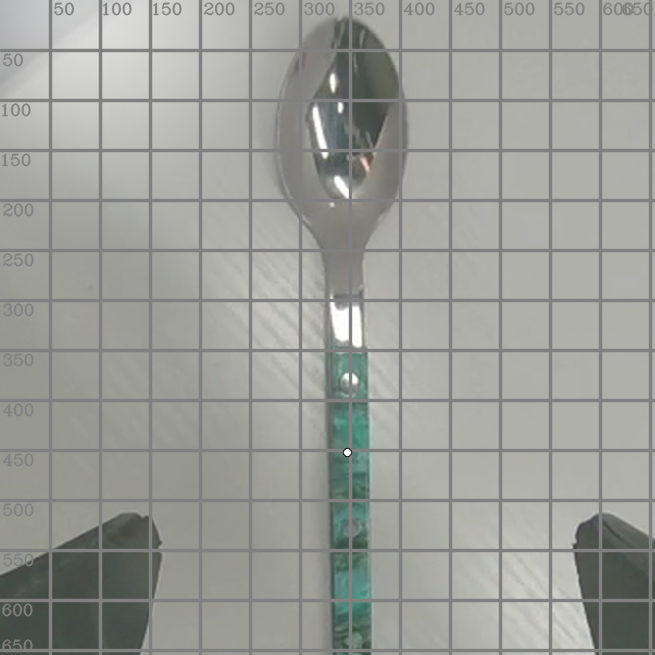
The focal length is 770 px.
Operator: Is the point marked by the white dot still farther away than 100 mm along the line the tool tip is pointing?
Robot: no
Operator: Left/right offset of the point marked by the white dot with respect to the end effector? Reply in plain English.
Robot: Best guess: 10 mm left.
